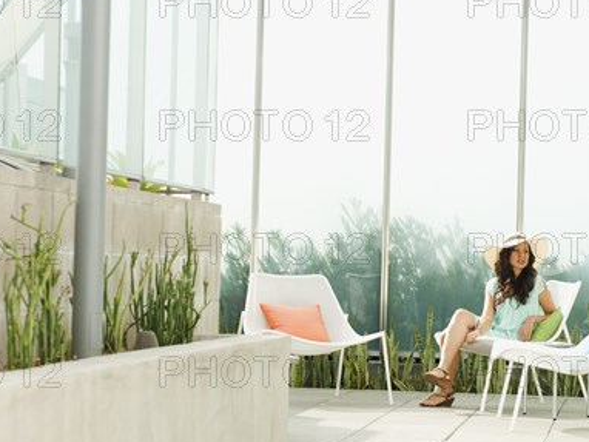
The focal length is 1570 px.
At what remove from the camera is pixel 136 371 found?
13.6ft

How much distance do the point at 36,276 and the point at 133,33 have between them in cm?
173

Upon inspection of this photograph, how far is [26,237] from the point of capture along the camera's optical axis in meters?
4.56

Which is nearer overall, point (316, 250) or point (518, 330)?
point (518, 330)

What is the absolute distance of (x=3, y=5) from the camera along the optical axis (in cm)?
453

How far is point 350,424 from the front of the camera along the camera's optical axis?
25.6 feet

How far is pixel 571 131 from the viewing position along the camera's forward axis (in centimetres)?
1019

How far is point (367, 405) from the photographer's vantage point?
8819 millimetres

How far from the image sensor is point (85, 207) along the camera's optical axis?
4.62 m

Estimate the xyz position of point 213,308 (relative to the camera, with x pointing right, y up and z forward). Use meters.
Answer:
(-0.34, -0.37, 6.64)

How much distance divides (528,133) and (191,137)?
4.16 meters

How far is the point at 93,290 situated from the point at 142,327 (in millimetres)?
660

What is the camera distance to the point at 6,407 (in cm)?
330

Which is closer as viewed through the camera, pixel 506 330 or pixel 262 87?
pixel 506 330

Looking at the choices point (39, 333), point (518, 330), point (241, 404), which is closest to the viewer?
point (39, 333)

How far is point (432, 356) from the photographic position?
9743 millimetres

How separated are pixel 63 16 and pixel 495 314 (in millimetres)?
4614

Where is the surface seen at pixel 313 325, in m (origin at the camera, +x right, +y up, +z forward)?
(0.11, -0.61, 9.19)

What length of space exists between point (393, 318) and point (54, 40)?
5794 millimetres

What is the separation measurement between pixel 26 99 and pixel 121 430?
120cm

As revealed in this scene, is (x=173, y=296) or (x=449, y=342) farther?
(x=449, y=342)

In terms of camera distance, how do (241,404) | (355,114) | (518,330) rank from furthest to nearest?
(355,114), (518,330), (241,404)

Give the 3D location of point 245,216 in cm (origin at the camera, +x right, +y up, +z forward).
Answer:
(-33, 3, 1057)
